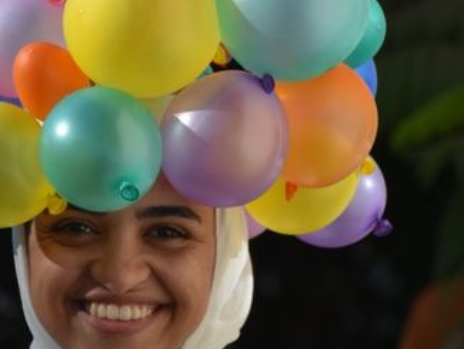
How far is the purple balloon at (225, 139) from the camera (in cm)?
342.0
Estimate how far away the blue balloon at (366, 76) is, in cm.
399.1
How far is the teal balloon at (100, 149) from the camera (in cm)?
333.9
